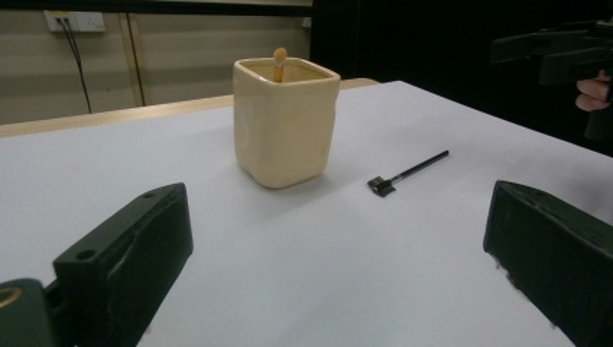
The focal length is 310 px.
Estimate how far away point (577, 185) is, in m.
0.388
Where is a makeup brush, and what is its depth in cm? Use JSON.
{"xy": [279, 55], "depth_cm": 23.2}
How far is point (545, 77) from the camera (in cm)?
24.6
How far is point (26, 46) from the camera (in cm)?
107.4
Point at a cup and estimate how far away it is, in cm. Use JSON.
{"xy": [284, 110], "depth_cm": 26.3}
